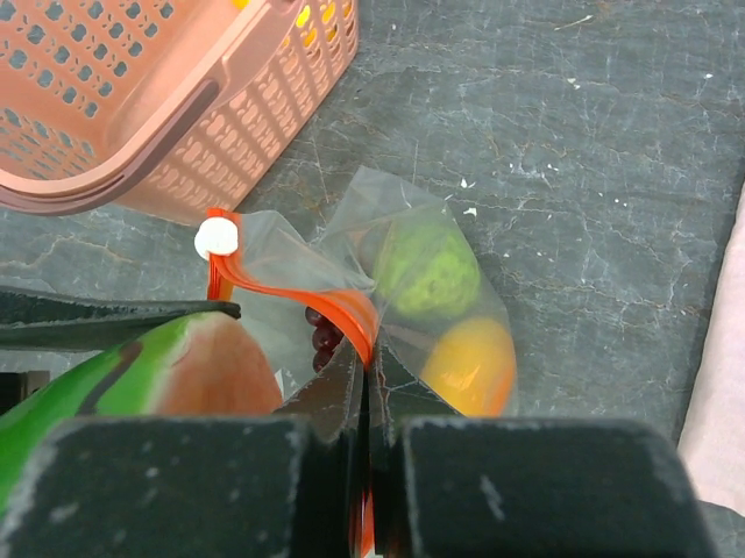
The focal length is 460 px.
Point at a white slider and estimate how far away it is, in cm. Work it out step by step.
Position in the image: (217, 238)
Endpoints: (216, 216), (216, 255)
Span in the image = 255 - 216 = 39 px
Real span ≈ 1.4 cm
Depth = focal length × real span / span in the image = 460 × 1.4 / 39 = 16.5 cm
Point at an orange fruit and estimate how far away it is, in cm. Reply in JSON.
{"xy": [472, 363], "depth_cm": 33.9}
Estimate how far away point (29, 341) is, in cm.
13.6
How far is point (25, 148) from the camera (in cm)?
28.7
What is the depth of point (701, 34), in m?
0.379
